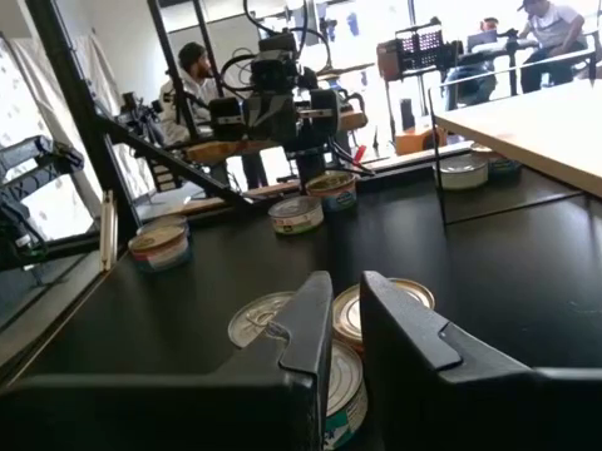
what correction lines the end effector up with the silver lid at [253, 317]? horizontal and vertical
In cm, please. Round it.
7 to the left and 17 down
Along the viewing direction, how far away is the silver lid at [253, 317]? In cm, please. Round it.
39
